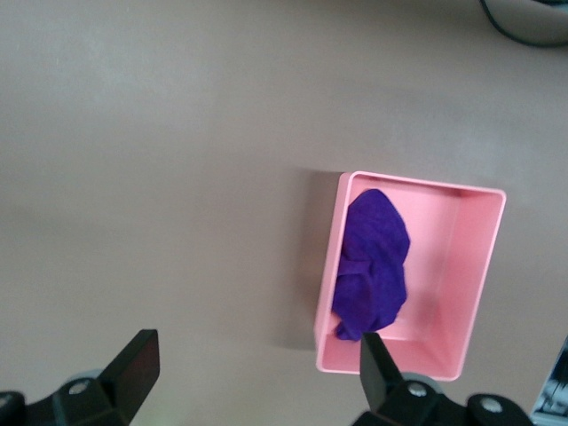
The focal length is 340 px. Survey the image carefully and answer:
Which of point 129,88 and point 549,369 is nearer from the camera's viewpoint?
point 129,88

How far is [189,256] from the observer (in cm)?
59.4

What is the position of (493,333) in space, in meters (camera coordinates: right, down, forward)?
(0.406, 0.232, 0.665)

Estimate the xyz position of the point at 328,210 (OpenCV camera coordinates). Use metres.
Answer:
(0.074, -0.006, 0.596)

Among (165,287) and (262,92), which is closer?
(262,92)

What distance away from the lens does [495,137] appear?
587mm

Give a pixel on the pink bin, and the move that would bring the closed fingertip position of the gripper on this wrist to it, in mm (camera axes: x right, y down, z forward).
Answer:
(474, 293), offset (313, 67, 383)

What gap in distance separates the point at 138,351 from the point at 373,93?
53.6cm

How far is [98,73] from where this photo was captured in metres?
0.527

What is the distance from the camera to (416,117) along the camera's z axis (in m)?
0.572

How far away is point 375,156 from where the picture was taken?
1.907ft

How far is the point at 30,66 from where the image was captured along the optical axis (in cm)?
51.9

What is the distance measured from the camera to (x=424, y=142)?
0.581 m

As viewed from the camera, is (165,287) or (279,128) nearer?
(279,128)

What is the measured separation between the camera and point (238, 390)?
65.5 centimetres

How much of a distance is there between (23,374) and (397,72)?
84.5 cm

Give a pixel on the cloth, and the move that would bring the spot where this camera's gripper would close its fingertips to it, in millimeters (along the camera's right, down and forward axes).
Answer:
[372, 266], offset (161, 31, 434)

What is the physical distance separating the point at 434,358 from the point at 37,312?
0.708 metres

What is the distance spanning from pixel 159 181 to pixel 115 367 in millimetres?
483
